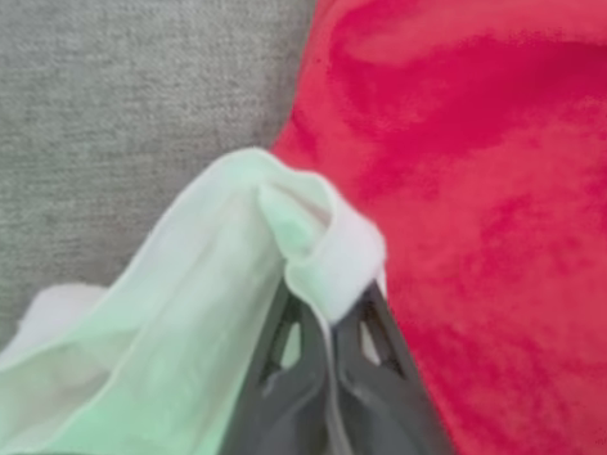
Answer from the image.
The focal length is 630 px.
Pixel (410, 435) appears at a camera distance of 0.07m.
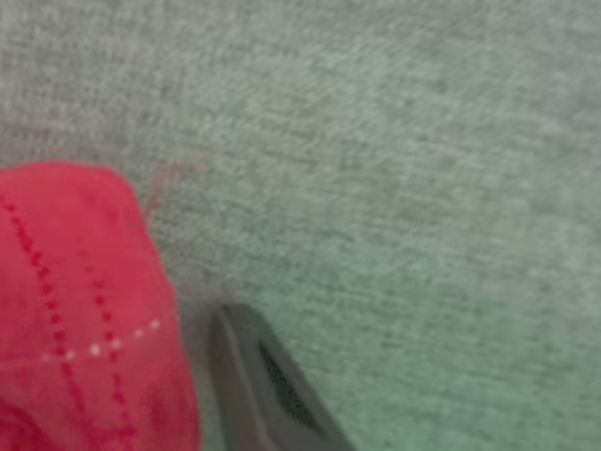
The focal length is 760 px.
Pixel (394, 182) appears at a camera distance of 0.11m.
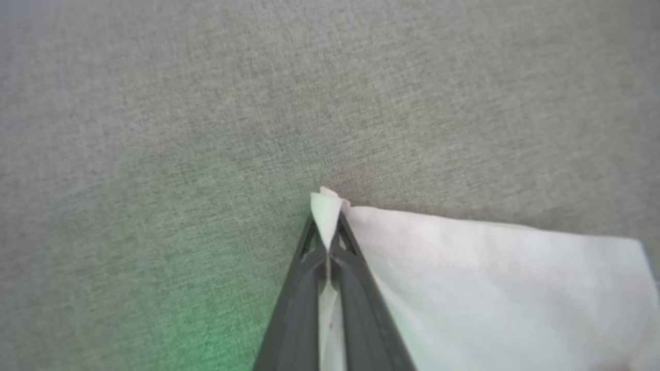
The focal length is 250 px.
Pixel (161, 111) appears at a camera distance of 0.10m.
